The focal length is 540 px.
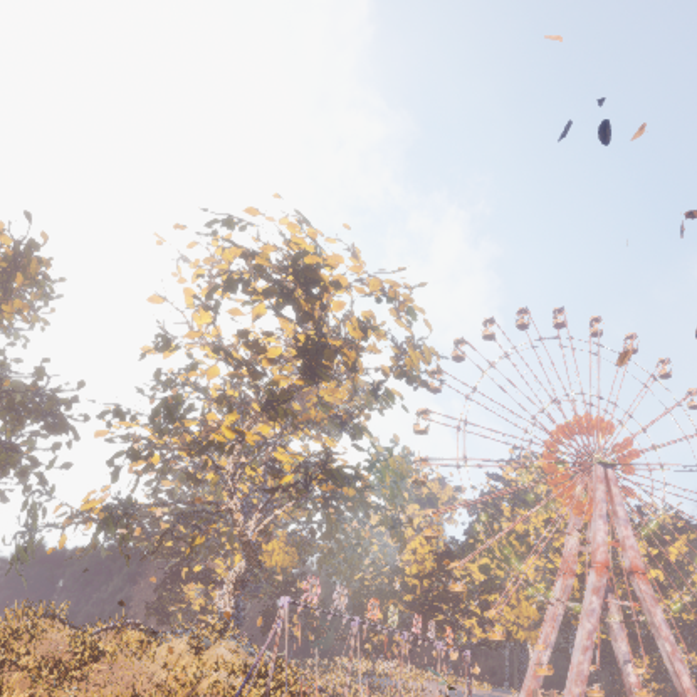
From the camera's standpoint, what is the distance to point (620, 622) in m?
50.6

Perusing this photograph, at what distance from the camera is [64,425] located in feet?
154

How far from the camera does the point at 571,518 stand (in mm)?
56779

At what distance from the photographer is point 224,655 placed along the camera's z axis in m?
30.8

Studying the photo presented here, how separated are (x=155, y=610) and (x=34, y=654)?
4018 cm

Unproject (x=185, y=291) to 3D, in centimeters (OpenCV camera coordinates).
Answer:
(-1002, -331, 3584)

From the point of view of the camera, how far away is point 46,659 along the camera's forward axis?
2671 cm

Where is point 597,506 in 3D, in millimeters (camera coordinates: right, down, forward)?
(26335, 16896, 52843)

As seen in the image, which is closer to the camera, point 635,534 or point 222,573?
point 635,534

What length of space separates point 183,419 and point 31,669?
14.1 meters

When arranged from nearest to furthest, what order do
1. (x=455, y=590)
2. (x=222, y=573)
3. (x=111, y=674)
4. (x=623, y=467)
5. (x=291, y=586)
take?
(x=111, y=674) < (x=455, y=590) < (x=623, y=467) < (x=222, y=573) < (x=291, y=586)

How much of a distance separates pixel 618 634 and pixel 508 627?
11678 mm

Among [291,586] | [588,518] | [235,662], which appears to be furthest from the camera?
[291,586]

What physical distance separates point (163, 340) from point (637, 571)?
48201 millimetres

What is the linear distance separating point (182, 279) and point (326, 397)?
11.6 meters

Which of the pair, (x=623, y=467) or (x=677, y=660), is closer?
(x=677, y=660)

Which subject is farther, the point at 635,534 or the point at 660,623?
the point at 635,534

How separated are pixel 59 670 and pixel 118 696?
9.98 ft

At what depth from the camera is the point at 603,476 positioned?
5526cm

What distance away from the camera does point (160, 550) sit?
226ft

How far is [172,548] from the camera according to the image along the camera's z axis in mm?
67600

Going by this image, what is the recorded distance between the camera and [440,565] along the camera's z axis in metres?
60.8

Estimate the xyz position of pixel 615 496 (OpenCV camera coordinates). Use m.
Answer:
(28.98, 16.21, 54.01)
